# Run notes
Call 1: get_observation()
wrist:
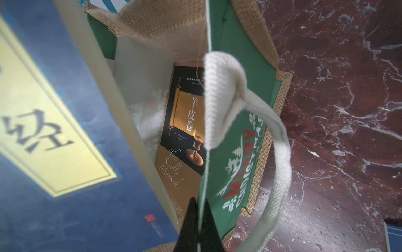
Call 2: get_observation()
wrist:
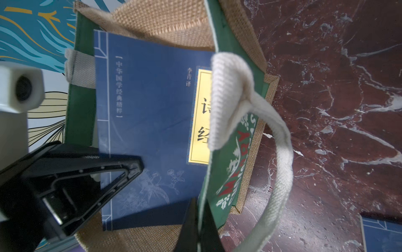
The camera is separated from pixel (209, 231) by 66 millimetres.
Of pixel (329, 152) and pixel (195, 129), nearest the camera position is pixel (195, 129).
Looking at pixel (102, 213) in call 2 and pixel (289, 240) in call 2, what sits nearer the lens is pixel (102, 213) in call 2.
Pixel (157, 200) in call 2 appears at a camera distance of 158 millimetres.
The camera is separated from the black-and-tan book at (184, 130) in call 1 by 228 millimetres.
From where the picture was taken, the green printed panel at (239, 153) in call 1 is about 135 millimetres away.
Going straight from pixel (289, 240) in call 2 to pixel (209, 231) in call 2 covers 260 millimetres.
